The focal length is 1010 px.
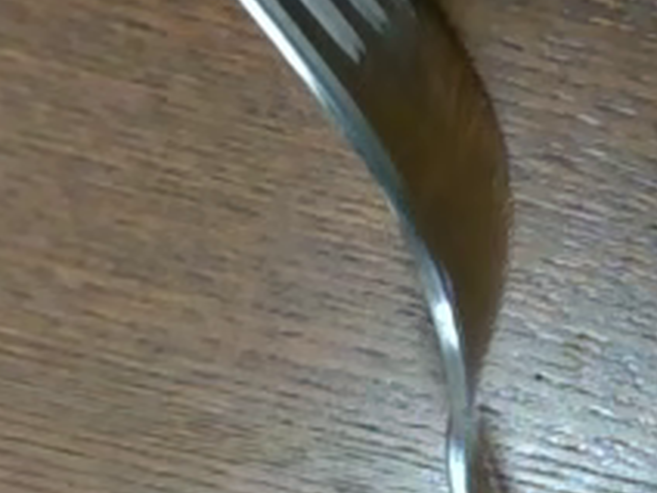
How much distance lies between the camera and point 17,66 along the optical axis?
99 mm

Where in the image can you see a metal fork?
(429, 193)

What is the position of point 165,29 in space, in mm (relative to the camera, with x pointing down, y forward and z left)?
(-20, 97, 15)

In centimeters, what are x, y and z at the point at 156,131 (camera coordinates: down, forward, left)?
(-1.1, 10.1, 1.7)

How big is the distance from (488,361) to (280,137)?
33mm

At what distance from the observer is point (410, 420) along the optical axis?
11.2 centimetres

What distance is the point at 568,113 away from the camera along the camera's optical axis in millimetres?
97

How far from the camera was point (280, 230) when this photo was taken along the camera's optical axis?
10.4 cm

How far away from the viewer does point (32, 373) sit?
4.46 inches

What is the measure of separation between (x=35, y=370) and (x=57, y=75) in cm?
3.4

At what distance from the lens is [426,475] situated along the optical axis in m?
0.12

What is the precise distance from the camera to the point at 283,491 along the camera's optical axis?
4.62 inches

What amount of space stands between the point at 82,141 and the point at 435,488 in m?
0.06

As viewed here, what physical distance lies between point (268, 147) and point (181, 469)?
0.135 feet

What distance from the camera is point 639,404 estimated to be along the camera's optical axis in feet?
0.36
